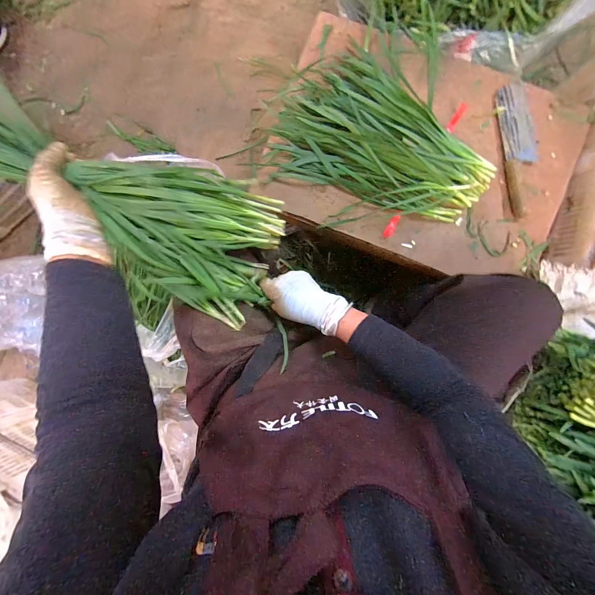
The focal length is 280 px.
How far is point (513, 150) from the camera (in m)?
0.552
